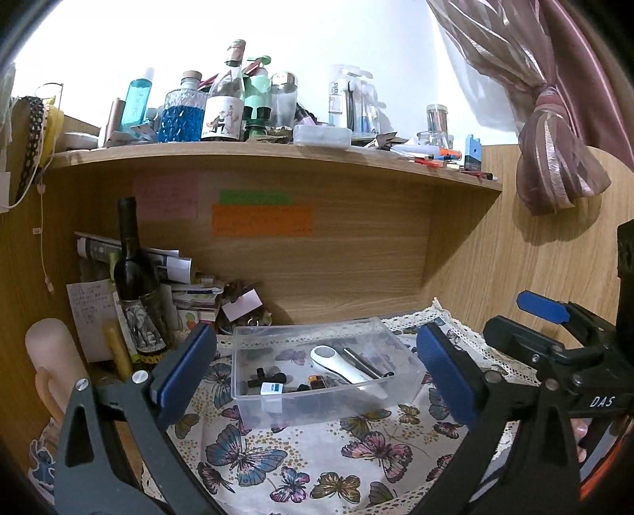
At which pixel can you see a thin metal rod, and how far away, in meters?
[367, 363], 0.400 meters

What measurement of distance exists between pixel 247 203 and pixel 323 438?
0.414m

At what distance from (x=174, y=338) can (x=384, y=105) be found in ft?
2.141

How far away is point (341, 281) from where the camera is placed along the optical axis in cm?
54.9

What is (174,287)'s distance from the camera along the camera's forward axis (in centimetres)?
34.9

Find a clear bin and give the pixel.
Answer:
(325,369)

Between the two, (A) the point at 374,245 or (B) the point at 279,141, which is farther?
(A) the point at 374,245

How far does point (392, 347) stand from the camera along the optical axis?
36.5 cm

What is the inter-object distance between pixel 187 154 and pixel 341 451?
0.384 metres

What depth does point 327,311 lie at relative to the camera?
55.8cm

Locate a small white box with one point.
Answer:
(272, 389)

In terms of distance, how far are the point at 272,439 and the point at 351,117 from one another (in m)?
0.543

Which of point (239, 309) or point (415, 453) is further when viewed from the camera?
point (239, 309)

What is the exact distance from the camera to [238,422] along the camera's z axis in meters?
0.253

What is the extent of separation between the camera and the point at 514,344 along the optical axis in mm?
90

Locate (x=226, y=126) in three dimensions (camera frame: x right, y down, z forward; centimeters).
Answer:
(-10.7, -15.3, 24.4)

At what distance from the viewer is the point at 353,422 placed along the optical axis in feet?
0.887

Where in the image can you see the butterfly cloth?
(317, 456)

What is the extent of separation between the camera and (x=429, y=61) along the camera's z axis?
477 mm

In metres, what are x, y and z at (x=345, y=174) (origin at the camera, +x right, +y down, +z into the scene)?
(0.059, -0.168, 0.484)

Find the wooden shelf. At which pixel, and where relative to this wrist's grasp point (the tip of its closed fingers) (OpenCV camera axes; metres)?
(274, 159), offset (-0.050, -0.148, 0.135)

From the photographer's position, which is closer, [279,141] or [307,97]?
[279,141]
